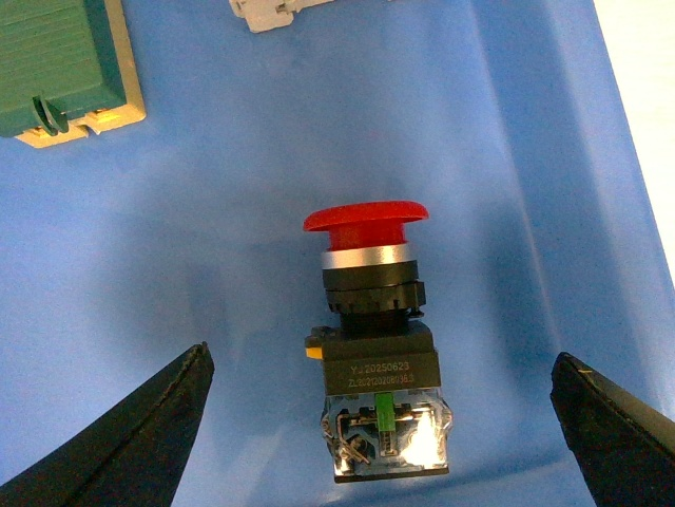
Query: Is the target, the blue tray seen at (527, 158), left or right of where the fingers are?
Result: The blue tray seen at (527, 158) is positioned to the gripper's right.
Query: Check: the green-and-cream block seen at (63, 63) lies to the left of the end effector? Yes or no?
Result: yes
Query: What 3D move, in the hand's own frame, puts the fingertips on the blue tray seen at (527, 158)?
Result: Measured from the fingertips in the end effector's frame, the blue tray seen at (527, 158) lies 0.054 m right, 0.029 m up and 0.058 m forward.
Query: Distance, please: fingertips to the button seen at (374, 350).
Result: Measured at the fingertips, my distance to the button seen at (374, 350) is 0.011 m.
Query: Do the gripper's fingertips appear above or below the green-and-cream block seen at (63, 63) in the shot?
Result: The gripper's fingertips appear below the green-and-cream block seen at (63, 63) in the shot.
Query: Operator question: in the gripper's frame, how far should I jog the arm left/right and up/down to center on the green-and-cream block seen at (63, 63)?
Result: To center the green-and-cream block seen at (63, 63) on the tool axis, the gripper moves 0.091 m left and 0.058 m up.
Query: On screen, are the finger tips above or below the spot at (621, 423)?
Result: The finger tips appear above the spot at (621, 423) in the picture.
